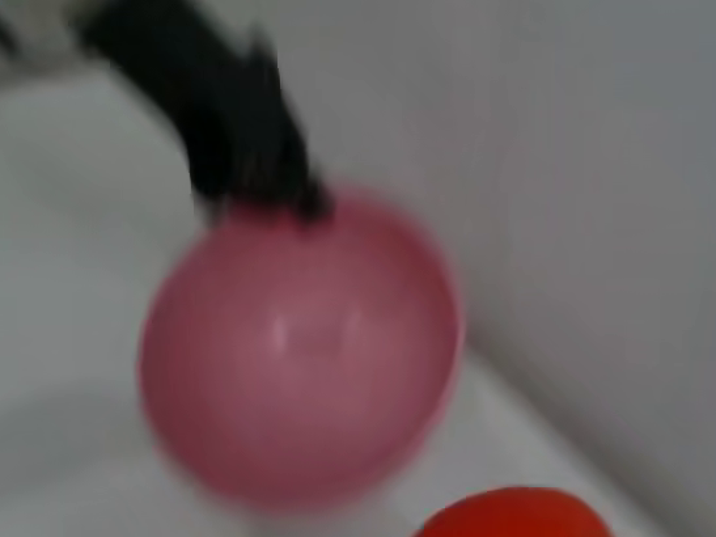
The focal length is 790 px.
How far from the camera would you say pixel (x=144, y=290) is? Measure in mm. about 578 mm
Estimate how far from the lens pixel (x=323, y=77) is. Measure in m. about 0.601 m
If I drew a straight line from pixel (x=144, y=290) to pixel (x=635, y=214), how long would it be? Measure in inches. about 13.4 in
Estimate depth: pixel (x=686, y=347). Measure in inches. about 18.0 in
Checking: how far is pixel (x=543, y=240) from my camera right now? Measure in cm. about 50.6 cm
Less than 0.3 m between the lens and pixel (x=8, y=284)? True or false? false
